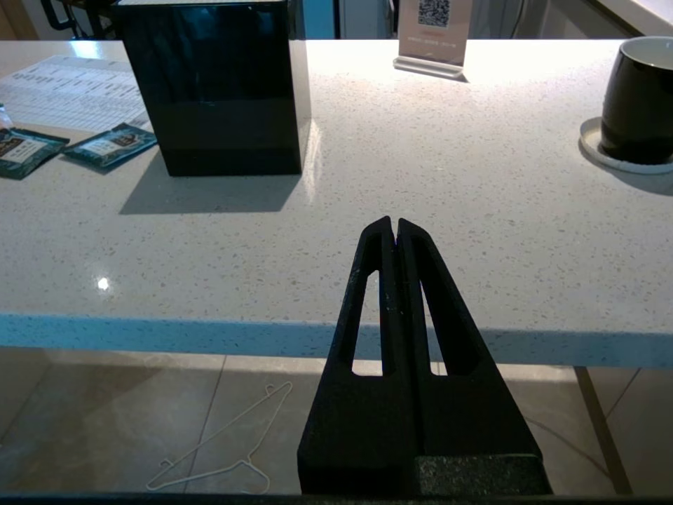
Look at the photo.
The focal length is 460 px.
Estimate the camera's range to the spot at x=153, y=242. 40.1 cm.
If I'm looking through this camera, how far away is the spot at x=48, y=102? 62.2 cm.
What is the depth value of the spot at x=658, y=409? 92.9 cm.
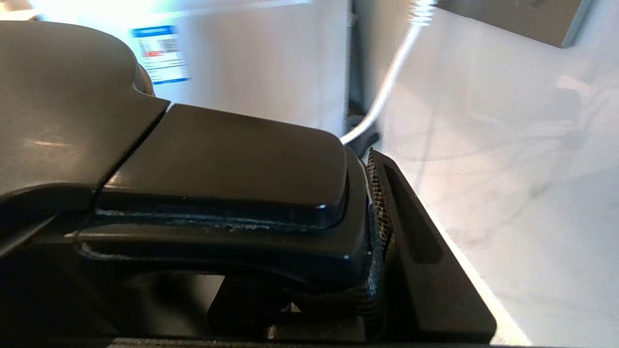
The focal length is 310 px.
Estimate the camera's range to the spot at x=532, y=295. 27.8 cm.
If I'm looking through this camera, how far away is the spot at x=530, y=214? 26.4 cm.
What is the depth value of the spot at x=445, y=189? 37.4 cm.
